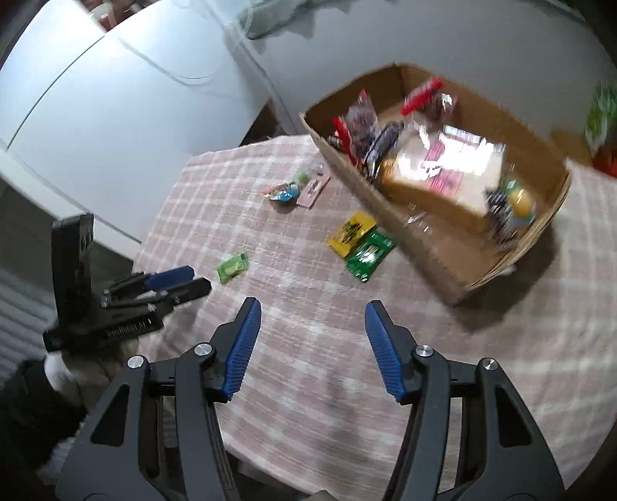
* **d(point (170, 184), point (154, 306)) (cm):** 41.5
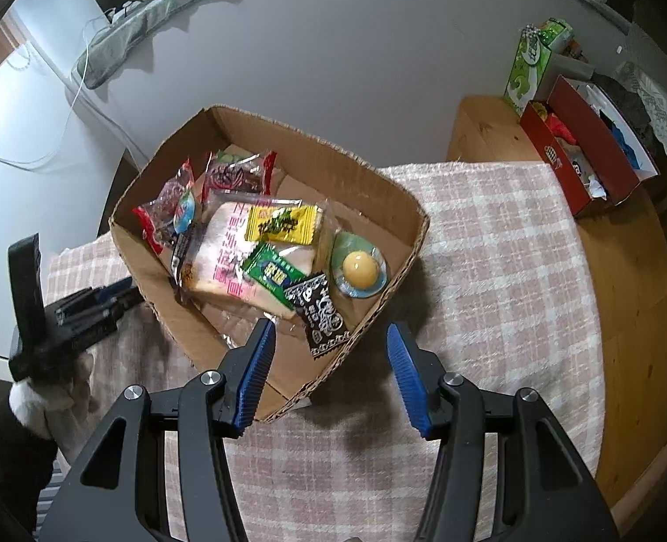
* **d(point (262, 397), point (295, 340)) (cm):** 5.3
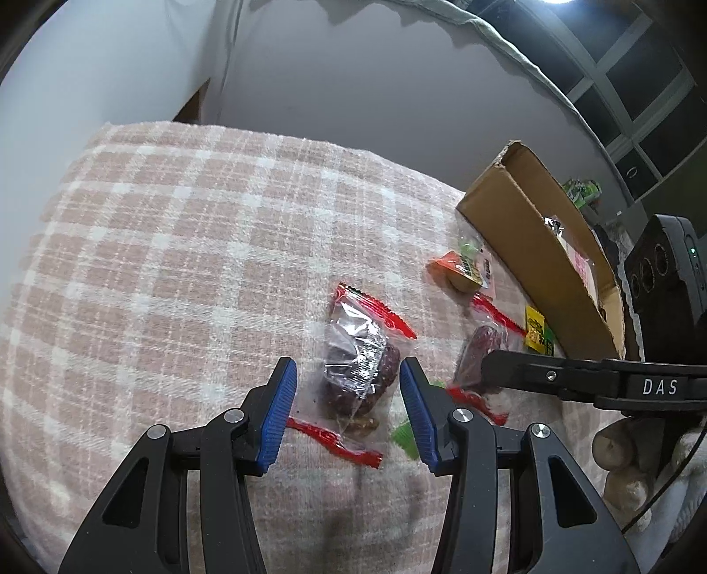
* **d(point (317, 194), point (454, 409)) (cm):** 15.7
